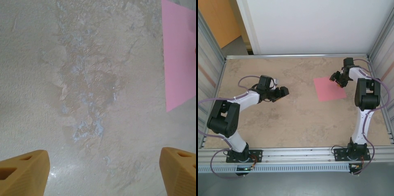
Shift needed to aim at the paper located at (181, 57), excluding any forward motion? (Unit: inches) Relative to where the gripper currently aims, the paper located at (181, 57) lies 6.3 inches right and 0.1 inches up.
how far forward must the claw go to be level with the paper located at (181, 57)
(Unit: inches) The gripper's remaining advance to be level with the paper located at (181, 57) is 10.1 inches.
